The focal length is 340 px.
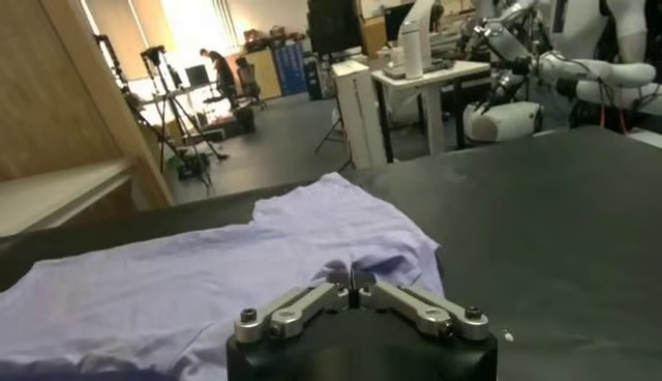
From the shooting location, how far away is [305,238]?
42.2cm

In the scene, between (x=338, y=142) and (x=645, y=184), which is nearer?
(x=645, y=184)

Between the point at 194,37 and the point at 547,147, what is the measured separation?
6.320 meters

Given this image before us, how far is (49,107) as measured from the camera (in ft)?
4.346

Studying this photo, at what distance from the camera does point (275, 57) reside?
6.621 m

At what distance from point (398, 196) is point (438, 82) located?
1.002m

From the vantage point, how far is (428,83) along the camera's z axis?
4.298 feet

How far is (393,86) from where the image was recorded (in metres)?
1.267

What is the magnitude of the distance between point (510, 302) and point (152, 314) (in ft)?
1.119

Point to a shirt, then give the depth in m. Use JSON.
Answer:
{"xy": [208, 281], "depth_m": 0.384}

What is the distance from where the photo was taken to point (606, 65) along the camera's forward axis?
128.0 centimetres

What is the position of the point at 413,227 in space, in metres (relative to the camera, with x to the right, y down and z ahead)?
(0.092, 0.036, 0.389)

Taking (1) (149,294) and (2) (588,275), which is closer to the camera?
(2) (588,275)

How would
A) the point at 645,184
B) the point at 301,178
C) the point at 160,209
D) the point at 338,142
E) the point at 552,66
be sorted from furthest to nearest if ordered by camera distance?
the point at 338,142 → the point at 301,178 → the point at 552,66 → the point at 160,209 → the point at 645,184

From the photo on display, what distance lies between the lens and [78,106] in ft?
4.376

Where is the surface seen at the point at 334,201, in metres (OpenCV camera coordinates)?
(0.003, 0.009, 0.498)

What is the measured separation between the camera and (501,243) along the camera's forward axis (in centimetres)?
33.7

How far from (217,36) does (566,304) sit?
674.0 centimetres
